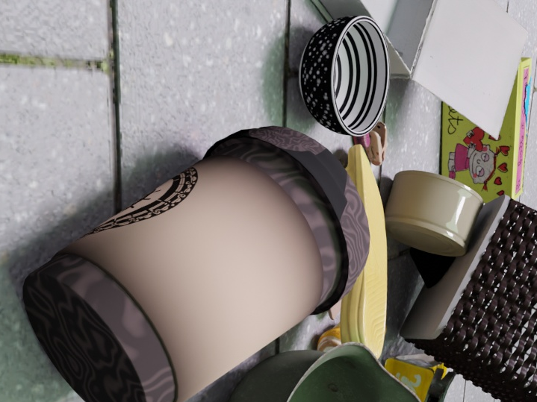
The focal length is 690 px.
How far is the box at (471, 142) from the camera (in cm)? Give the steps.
Opposite edges: (523, 57), (511, 198)
Real size ≈ 22.0 cm
Size in the image = √((523 - 511)² + (198 - 57)²) = 142 px
Depth = focal length · real size / size in the image = 690 · 22.0 / 142 = 106.9 cm
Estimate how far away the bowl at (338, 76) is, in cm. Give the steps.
Opposite edges: (347, 16), (347, 135)
Real size ≈ 12.6 cm
Size in the image = 135 - 16 = 119 px
Depth = focal length · real size / size in the image = 690 · 12.6 / 119 = 73.1 cm
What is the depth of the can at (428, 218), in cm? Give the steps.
Opposite edges: (388, 198), (473, 226)
Real size ≈ 12.2 cm
Size in the image = √((473 - 388)² + (226 - 198)²) = 89 px
Depth = focal length · real size / size in the image = 690 · 12.2 / 89 = 94.6 cm
